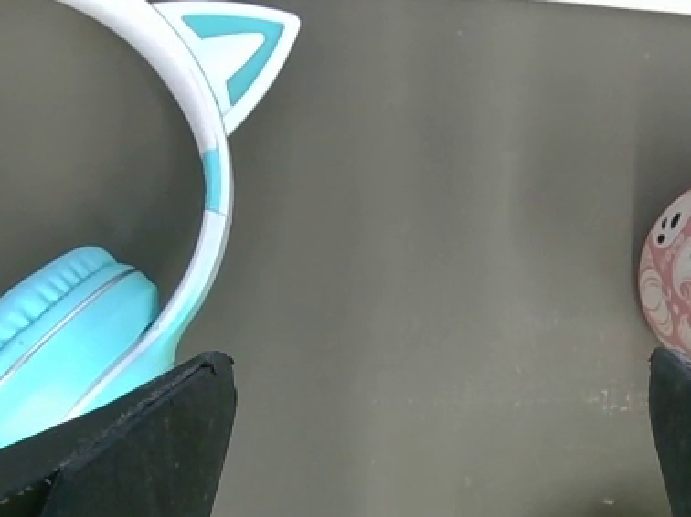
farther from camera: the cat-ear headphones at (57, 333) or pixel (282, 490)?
Of the pair the cat-ear headphones at (57, 333) and pixel (282, 490), the one farther out is pixel (282, 490).

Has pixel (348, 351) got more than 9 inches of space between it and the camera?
Yep.

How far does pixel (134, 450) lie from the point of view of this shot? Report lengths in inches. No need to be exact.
The estimated depth of pixel (134, 450) from the camera is 4 inches.

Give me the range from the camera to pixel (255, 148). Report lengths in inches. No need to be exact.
Looking through the camera, pixel (255, 148) is about 12 inches away.

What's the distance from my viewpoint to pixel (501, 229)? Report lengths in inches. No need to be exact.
From the lens, pixel (501, 229) is about 12 inches away.

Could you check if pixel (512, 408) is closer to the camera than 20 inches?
Yep.

